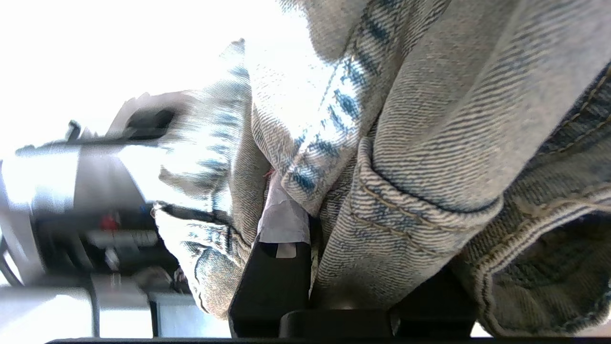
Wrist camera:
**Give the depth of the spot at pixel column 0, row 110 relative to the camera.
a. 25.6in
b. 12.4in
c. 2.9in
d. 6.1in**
a.

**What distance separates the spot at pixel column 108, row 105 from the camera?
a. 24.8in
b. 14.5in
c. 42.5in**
a.

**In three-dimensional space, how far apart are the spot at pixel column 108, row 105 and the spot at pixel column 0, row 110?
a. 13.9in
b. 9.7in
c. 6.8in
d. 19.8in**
b.

